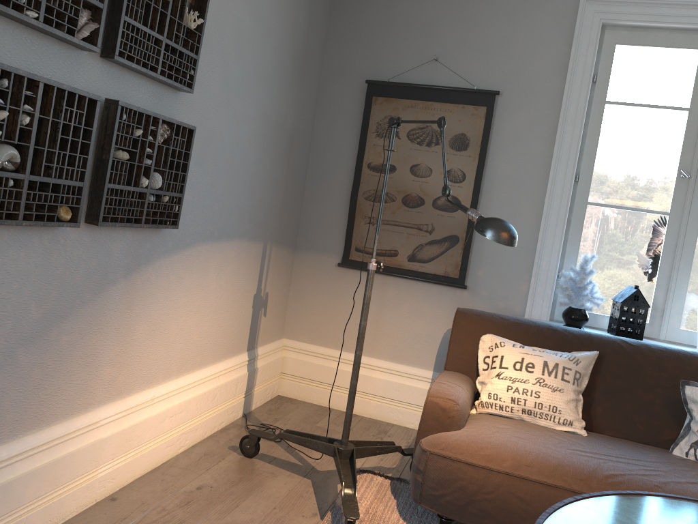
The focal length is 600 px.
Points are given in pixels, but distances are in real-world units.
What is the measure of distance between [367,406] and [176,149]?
80.4 inches

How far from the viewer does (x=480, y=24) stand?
346 centimetres

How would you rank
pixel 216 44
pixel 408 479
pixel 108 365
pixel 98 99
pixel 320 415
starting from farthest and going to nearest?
pixel 320 415, pixel 408 479, pixel 216 44, pixel 108 365, pixel 98 99

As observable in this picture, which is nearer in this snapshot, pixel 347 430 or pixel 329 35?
pixel 347 430

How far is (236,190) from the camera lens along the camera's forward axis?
2.95 m

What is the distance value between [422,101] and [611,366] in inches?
70.1

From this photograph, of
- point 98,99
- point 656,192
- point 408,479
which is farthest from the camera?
point 656,192

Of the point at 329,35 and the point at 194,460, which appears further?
the point at 329,35

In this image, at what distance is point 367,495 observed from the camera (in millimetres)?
2556

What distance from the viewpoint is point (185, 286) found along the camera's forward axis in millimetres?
2662

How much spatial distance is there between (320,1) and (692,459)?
9.84 ft

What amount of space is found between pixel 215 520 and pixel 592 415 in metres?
1.68

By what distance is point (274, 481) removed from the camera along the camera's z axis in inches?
104

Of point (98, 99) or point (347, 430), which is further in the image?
point (347, 430)

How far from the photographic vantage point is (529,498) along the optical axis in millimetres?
2141

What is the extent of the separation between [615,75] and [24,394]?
3.18 metres

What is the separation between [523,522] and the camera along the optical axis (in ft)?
7.03

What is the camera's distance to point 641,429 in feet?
8.69

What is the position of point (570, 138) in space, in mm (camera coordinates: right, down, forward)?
(1217, -657, 3315)

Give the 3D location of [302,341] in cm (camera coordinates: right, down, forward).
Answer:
(-29, 53, 383)

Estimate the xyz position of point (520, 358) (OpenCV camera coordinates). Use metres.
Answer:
(0.76, 0.44, 2.68)

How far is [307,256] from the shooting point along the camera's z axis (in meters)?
3.80

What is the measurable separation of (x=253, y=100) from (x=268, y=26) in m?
0.38
